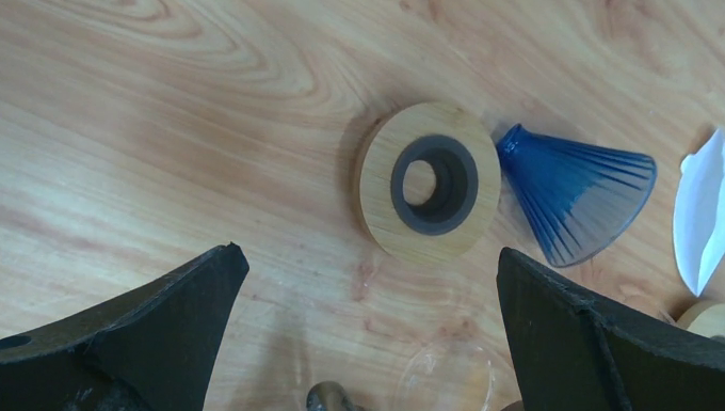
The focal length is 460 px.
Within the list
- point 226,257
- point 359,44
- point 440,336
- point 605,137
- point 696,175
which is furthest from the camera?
point 696,175

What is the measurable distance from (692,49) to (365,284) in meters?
0.35

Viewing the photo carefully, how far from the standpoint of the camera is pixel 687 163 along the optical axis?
1.331 ft

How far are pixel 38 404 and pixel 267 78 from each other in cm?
21.9

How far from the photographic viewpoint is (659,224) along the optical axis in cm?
40.3

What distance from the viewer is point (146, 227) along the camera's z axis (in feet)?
0.80

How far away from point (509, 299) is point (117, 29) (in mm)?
220

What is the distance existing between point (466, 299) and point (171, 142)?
22.0 cm

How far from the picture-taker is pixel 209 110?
248mm

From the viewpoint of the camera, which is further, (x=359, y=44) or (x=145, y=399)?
(x=359, y=44)

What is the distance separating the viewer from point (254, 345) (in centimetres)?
27.4

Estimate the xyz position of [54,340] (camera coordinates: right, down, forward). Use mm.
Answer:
(-50, 22, 75)

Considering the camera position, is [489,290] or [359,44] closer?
[359,44]

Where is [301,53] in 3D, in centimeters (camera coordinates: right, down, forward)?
(-3.5, -8.7, 26.3)

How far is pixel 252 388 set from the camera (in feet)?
0.91

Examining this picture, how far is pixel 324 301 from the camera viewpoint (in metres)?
0.29

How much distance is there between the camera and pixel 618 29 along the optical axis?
35.6 centimetres

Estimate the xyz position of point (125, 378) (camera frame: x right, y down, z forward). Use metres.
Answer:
(-0.042, 0.031, 0.083)

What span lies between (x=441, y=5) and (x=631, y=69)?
0.18 metres

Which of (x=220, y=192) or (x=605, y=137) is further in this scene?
(x=605, y=137)

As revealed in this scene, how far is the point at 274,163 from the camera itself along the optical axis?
10.44 inches

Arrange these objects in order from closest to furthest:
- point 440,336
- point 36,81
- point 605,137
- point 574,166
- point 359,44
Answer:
point 36,81 → point 359,44 → point 574,166 → point 440,336 → point 605,137

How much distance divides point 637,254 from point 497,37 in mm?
230
